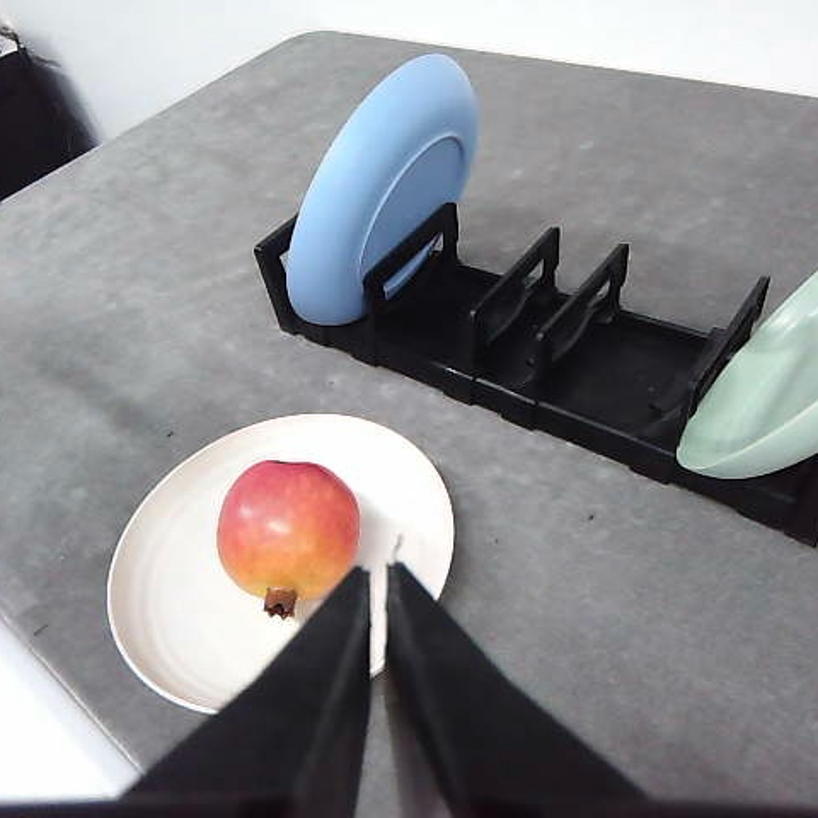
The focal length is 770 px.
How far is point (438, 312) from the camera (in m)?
0.584
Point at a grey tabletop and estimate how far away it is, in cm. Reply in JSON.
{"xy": [125, 290], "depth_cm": 70.5}
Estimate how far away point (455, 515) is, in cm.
46.6
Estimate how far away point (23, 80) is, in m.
1.616
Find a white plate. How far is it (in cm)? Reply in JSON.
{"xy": [184, 639], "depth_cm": 42.6}
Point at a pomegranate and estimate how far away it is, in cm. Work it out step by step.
Location: (287, 530)
Edges: (239, 584), (335, 476)
Span in pixels = √((335 − 239)² + (584 − 476)²) = 144 px
Physical span ≈ 7.6 cm
Depth = focal length × physical span ÷ span in pixels = 770 × 7.6 ÷ 144 = 40.6 cm
